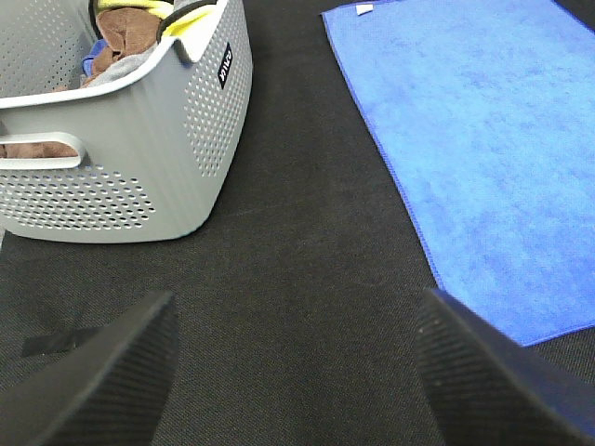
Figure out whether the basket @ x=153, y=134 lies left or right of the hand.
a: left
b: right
a
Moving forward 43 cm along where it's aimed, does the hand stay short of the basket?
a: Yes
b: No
b
